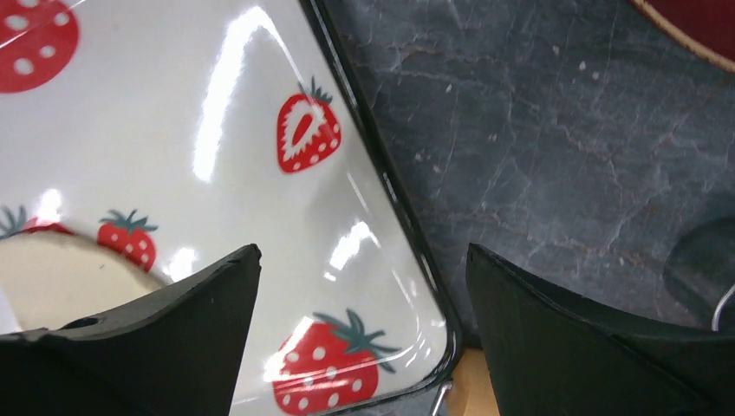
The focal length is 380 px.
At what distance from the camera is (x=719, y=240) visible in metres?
0.177

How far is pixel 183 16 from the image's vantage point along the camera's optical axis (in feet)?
0.512

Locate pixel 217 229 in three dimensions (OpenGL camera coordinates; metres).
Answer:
(-0.078, -0.010, -0.197)

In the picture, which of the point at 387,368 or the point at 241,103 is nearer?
the point at 241,103

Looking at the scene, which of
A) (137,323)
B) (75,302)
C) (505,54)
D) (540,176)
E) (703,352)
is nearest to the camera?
(703,352)

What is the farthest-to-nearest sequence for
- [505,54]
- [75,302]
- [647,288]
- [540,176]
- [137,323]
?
[75,302]
[647,288]
[540,176]
[505,54]
[137,323]

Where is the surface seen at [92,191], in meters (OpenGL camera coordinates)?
(-0.141, 0.009, -0.191)

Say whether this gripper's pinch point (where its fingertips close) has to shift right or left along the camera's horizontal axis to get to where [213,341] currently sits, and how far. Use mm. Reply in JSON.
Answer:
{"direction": "left", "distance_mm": 41}

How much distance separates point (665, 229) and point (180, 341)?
215mm

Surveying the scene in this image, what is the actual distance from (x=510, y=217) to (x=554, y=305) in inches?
4.20

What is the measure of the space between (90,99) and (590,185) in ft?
0.782

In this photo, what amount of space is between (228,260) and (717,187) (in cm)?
21.7

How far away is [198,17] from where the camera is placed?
156 millimetres

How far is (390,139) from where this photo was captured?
17.4 cm

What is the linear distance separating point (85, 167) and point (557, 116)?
22.8 centimetres

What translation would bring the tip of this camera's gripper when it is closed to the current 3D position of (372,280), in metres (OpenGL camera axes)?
(0.005, -0.021, -0.054)

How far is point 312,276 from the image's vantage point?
204mm

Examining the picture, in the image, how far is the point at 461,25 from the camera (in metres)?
0.153

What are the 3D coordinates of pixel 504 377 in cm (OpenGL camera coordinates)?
(4.1, -4.9, -10.9)

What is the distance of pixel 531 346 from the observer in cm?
9.1

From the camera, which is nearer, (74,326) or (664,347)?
(664,347)

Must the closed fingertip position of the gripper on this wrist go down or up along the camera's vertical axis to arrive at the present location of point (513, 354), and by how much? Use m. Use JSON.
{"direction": "down", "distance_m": 0.023}

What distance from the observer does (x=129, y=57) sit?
0.539ft

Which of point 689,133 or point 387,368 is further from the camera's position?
point 387,368

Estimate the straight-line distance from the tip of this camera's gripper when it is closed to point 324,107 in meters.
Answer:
0.067

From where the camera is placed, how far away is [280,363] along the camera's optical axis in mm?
232
